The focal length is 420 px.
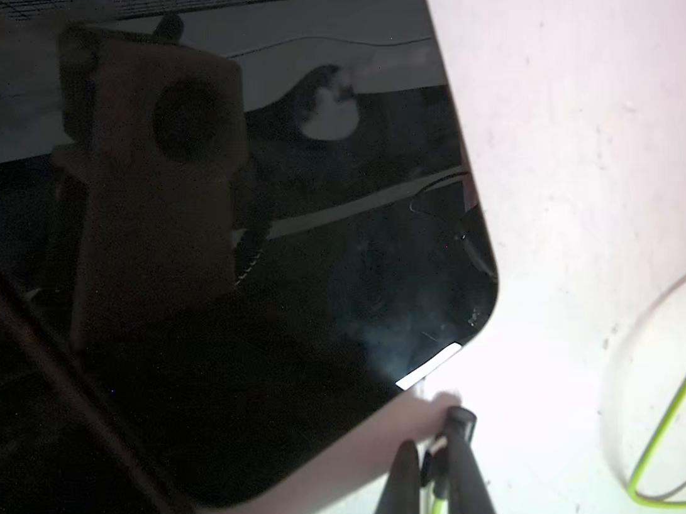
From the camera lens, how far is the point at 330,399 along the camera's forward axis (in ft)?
0.278

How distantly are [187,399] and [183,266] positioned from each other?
2.1cm

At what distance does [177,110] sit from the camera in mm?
65

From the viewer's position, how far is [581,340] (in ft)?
0.376

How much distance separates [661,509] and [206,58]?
0.696ft

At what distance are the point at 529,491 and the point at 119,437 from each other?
0.108 m

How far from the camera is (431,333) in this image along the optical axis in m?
0.089

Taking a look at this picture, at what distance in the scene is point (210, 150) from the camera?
0.068 meters

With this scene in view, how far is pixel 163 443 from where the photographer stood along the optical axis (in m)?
0.076

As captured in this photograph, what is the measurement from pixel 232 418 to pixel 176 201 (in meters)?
0.036

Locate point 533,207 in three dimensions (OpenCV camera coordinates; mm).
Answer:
(48, -12, 98)

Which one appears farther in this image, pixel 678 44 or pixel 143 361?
pixel 678 44

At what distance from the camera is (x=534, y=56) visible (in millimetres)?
88

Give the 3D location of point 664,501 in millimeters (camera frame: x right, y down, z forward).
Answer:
(130, 94, 154)

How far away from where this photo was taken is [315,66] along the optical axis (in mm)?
69

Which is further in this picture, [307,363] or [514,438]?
[514,438]

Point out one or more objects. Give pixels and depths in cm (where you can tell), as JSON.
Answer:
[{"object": "earphone plug", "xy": [461, 421]}, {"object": "phone", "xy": [215, 252], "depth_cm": 7.2}]

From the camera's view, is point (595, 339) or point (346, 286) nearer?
point (346, 286)
